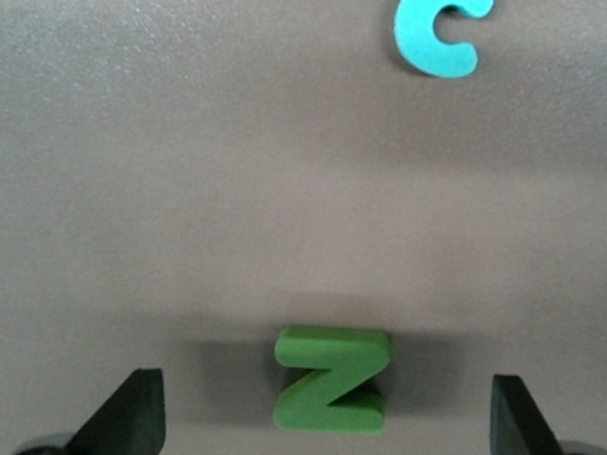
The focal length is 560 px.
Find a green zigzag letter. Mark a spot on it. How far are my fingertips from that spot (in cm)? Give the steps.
Where the fingertips would meet: pixel (328, 400), depth: about 16.4 cm
Green zigzag letter: pixel (325, 402), depth: about 15.7 cm
Forward = object depth - fingertip depth = 15.7 - 16.4 = -0.7 cm
Right of the fingertips: about 0.0 cm
Down from the fingertips: about -0.2 cm
Straight-line distance = sqrt(forward^2 + right^2 + down^2) = sqrt((-0.7)^2 + 0.0^2 + (-0.2)^2) = 0.7 cm
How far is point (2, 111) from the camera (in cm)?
14.6
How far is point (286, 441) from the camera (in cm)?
16.9
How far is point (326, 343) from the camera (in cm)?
15.3
